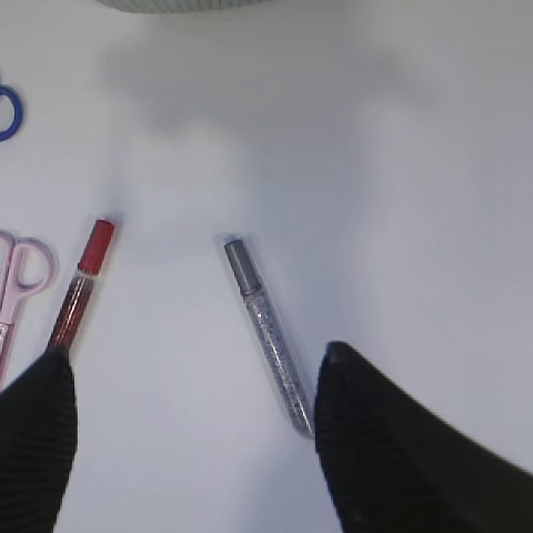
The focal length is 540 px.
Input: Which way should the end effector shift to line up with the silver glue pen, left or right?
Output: Right!
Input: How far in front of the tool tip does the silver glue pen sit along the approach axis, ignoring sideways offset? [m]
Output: Estimated 0.181 m.
